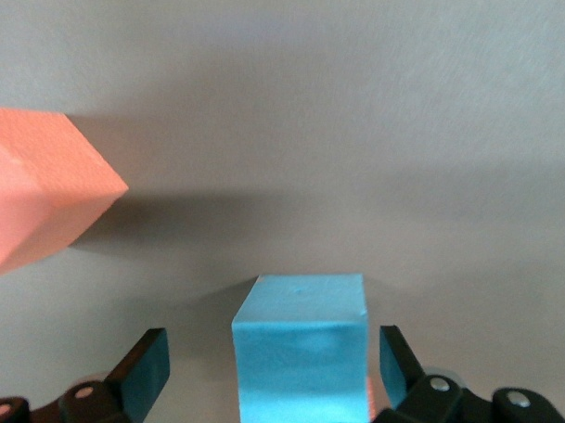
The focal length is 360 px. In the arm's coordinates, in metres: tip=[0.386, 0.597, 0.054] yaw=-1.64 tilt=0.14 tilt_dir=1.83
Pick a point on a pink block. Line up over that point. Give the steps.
Pink block: at (58, 184)
Where the gripper would land: (275, 332)
Error right in the picture ≈ -0.107 m
Error up in the picture ≈ 0.068 m
Picture right, in the arm's axes = (cos(yaw), sin(yaw)) = (cos(-1.64), sin(-1.64)) = (-0.069, -0.998)
Picture up, in the arm's axes = (-sin(yaw), cos(yaw)) = (0.998, -0.069)
Move = error right × picture right + error up × picture up = -0.107 × (-0.069, -0.998) + 0.068 × (0.998, -0.069) = (0.075, 0.102) m
New position = tip + move = (0.386, 0.597) + (0.075, 0.102) = (0.461, 0.699) m
Distance to move = √(0.075² + 0.102²) = 0.127 m
Lined up already (within 0.02 m)? 0.127 ≥ 0.02, so no
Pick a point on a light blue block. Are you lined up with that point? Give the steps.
Light blue block: at (300, 325)
Where the gripper would land: (275, 332)
Error right in the picture ≈ 0.012 m
Error up in the picture ≈ 0.006 m
Picture right, in the arm's axes = (cos(yaw), sin(yaw)) = (cos(-1.64), sin(-1.64)) = (-0.069, -0.998)
Picture up, in the arm's axes = (-sin(yaw), cos(yaw)) = (0.998, -0.069)
Move = error right × picture right + error up × picture up = 0.012 × (-0.069, -0.998) + 0.006 × (0.998, -0.069) = (0.005, -0.012) m
New position = tip + move = (0.386, 0.597) + (0.005, -0.012) = (0.391, 0.585) m
Distance to move = √(0.005² + (-0.012)²) = 0.013 m
Lined up (within 0.02 m)? 0.013 < 0.02, so yes
